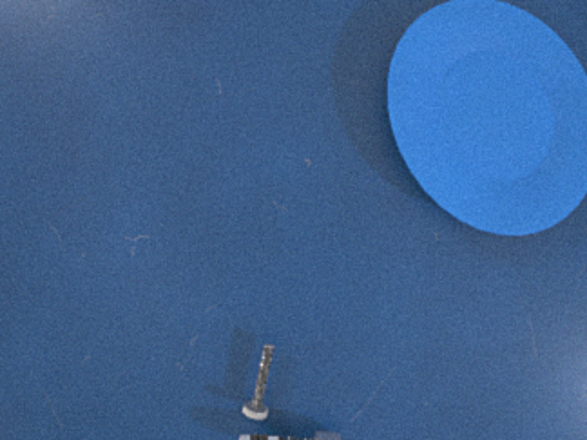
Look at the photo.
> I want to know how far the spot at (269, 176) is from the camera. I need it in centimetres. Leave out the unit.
22.2
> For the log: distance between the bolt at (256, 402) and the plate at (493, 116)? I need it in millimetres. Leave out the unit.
217
